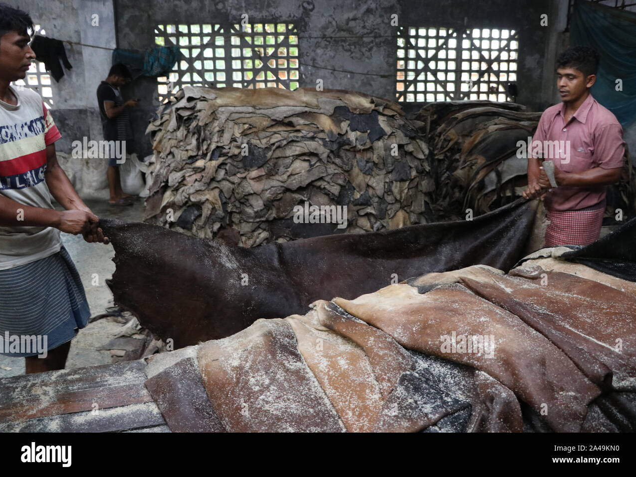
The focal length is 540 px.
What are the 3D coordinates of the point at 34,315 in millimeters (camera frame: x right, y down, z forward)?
(-1219, 329, 2333)

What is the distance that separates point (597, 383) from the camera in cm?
149

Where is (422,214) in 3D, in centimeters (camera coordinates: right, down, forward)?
(87, -20, 450)

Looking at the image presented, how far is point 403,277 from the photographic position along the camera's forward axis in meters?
2.83

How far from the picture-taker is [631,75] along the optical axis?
6.22 m

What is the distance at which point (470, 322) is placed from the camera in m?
1.66

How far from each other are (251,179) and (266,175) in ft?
0.38

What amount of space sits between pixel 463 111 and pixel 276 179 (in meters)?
3.81

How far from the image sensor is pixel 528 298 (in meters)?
1.91

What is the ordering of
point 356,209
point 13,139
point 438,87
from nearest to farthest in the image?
point 13,139
point 356,209
point 438,87

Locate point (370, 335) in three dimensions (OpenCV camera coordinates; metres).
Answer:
(0.16, 0.30, 1.69)

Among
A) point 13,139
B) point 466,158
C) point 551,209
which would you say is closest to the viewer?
point 13,139

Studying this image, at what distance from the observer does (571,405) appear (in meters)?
1.43

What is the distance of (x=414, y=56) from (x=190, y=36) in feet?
11.0

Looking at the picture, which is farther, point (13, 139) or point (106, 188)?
point (106, 188)

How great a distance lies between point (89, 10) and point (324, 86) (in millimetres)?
3435

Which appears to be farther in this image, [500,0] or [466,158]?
[500,0]

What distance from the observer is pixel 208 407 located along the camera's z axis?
4.88 feet

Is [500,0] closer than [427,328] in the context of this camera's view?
No

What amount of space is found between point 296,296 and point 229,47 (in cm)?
616

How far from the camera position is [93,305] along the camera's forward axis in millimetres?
4308

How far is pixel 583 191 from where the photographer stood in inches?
121

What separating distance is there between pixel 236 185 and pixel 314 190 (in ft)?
1.89
